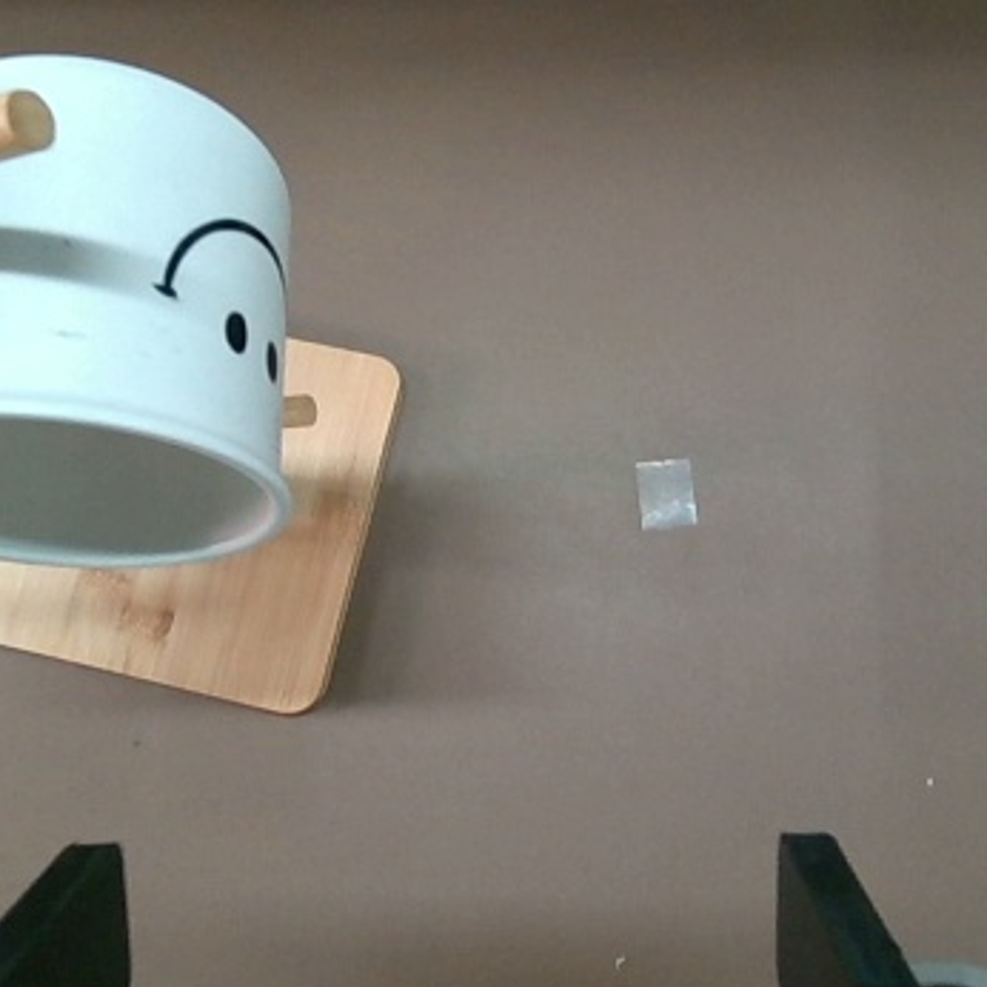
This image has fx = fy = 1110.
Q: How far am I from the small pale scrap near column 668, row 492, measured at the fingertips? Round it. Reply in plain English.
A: The small pale scrap near column 668, row 492 is 33 centimeters away.
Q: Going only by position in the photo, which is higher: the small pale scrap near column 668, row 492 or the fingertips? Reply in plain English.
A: In the photo, the small pale scrap near column 668, row 492 appears higher than the fingertips.
